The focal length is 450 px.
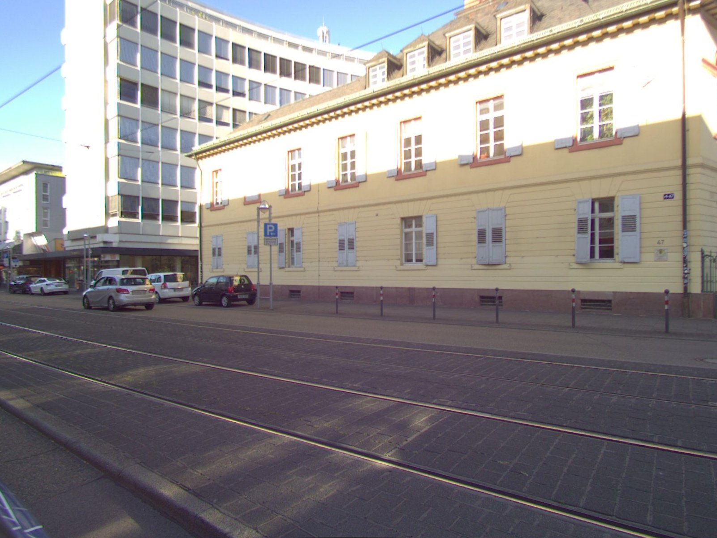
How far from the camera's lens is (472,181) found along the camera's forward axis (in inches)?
672

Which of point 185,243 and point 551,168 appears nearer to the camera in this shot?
point 551,168

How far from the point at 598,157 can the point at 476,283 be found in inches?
227

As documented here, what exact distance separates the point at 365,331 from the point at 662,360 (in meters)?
6.26

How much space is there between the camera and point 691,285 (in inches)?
511

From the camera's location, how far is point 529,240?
1575 centimetres

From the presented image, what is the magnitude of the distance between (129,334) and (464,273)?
1173 cm

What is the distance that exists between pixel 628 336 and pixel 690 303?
4085mm

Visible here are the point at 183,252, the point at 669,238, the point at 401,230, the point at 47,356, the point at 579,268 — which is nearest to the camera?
the point at 47,356

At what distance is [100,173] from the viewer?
38.3 m

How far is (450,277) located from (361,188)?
5936 millimetres

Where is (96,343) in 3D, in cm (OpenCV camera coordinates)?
(-559, 155, 944)

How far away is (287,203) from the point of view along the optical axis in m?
23.5

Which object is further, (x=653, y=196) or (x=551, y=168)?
(x=551, y=168)

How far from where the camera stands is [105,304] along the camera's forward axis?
1888cm

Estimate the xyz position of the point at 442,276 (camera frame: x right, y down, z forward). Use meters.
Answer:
(3.34, 0.29, 17.87)

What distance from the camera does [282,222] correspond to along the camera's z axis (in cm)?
2379

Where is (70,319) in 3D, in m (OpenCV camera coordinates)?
(-9.78, 1.67, 15.01)

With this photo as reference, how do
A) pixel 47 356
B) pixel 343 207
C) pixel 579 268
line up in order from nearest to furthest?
pixel 47 356, pixel 579 268, pixel 343 207

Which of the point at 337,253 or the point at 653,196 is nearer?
the point at 653,196

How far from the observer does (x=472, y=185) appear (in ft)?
55.9

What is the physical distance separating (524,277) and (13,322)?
1687 centimetres

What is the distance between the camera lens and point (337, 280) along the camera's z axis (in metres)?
21.3
